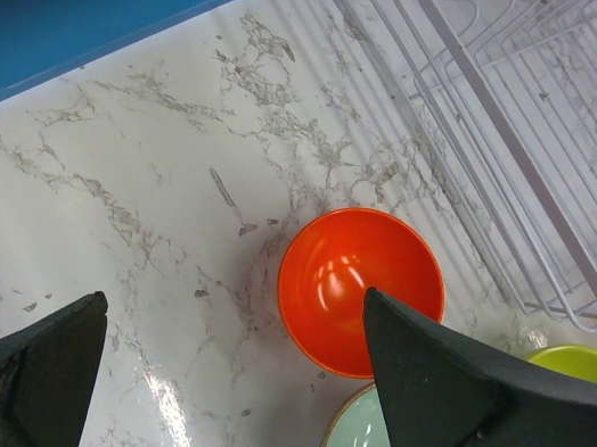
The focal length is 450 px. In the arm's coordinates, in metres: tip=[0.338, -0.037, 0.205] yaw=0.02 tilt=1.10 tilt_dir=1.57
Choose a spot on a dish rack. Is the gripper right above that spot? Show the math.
Dish rack: at (489, 51)
Where the gripper would land: (227, 327)
Error right in the image ≈ 0.238 m
Error up in the image ≈ 0.244 m
Image right, in the arm's axes = (cos(yaw), sin(yaw)) = (cos(0.02), sin(0.02)) = (1.000, 0.020)
Image up, in the arm's axes = (-sin(yaw), cos(yaw)) = (-0.020, 1.000)
Move = error right · image right + error up · image up = 0.238 · (1.000, 0.020) + 0.244 · (-0.020, 1.000) = (0.233, 0.249) m
New position = tip + move = (0.338, -0.037) + (0.233, 0.249) = (0.571, 0.212) m
Distance to move = √(0.233² + 0.249²) = 0.341 m
Lined up (within 0.02 m)? 0.341 ≥ 0.02, so no
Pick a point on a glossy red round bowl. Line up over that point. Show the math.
Glossy red round bowl: at (350, 250)
Where the gripper would land: (227, 327)
Error right in the image ≈ 0.088 m
Error up in the image ≈ 0.052 m
Image right, in the arm's axes = (cos(yaw), sin(yaw)) = (cos(0.02), sin(0.02)) = (1.000, 0.020)
Image up, in the arm's axes = (-sin(yaw), cos(yaw)) = (-0.020, 1.000)
Move = error right · image right + error up · image up = 0.088 · (1.000, 0.020) + 0.052 · (-0.020, 1.000) = (0.087, 0.054) m
New position = tip + move = (0.338, -0.037) + (0.087, 0.054) = (0.425, 0.017) m
Distance to move = √(0.087² + 0.054²) = 0.102 m
Lined up to begin with (within 0.02 m)? 0.102 ≥ 0.02, so no
